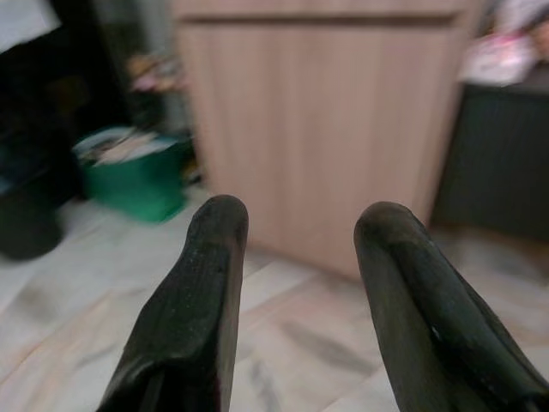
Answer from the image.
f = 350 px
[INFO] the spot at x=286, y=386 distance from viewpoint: 32 in.
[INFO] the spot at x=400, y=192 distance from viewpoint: 29 in.
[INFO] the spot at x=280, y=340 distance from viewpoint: 36 in.
